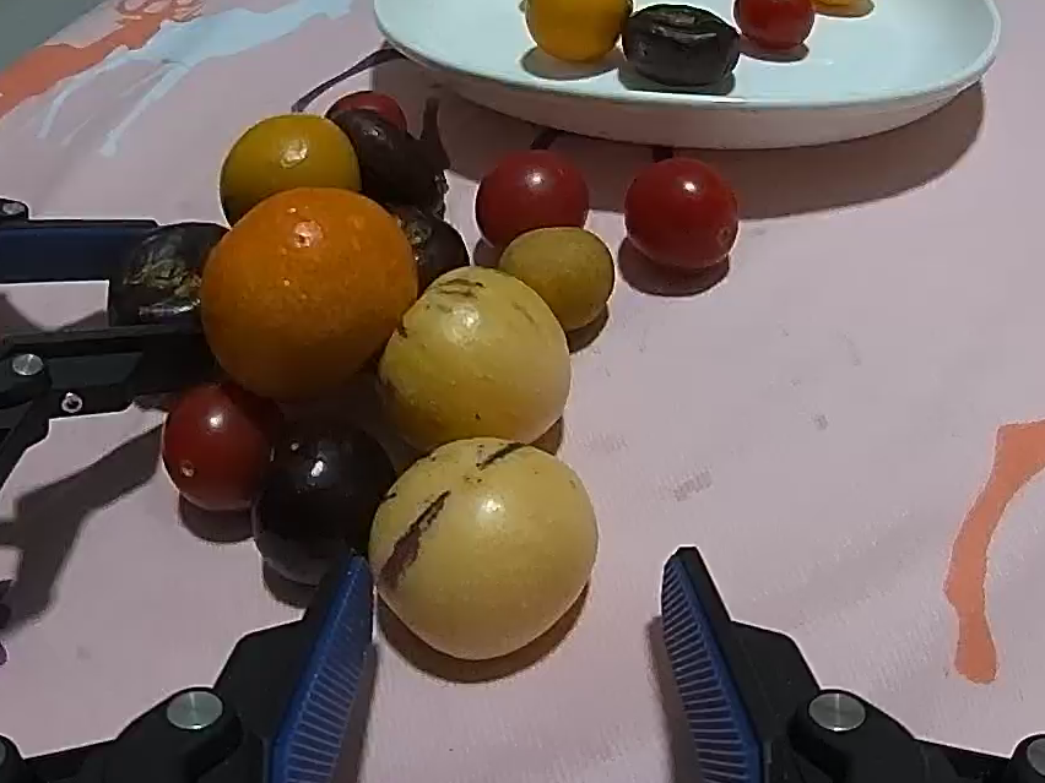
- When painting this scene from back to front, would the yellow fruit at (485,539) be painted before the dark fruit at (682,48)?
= no
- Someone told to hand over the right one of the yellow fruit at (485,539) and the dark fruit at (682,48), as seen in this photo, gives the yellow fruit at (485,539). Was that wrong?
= yes
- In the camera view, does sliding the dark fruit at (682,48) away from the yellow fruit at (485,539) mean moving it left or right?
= right
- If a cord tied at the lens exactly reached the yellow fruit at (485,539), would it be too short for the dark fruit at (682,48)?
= yes
